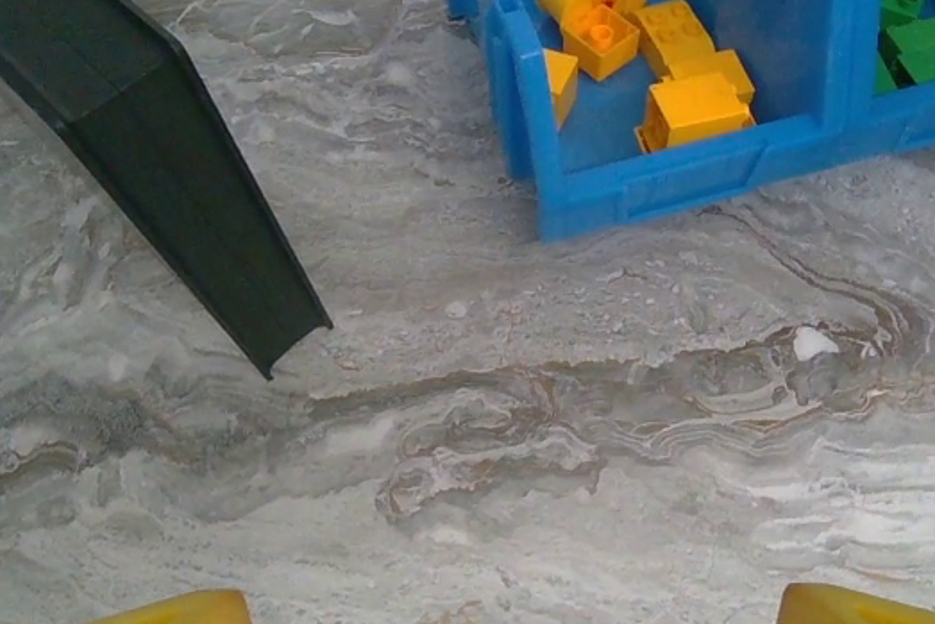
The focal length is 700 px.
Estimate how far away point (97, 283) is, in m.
0.381
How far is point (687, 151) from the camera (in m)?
0.332
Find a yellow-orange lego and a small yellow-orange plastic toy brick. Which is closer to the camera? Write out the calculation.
Yellow-orange lego: at (696, 108), depth ≈ 33.9 cm
Small yellow-orange plastic toy brick: at (673, 31), depth ≈ 40.7 cm
Compare the depths: 33.9 < 40.7
Closer: yellow-orange lego
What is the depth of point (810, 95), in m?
0.333
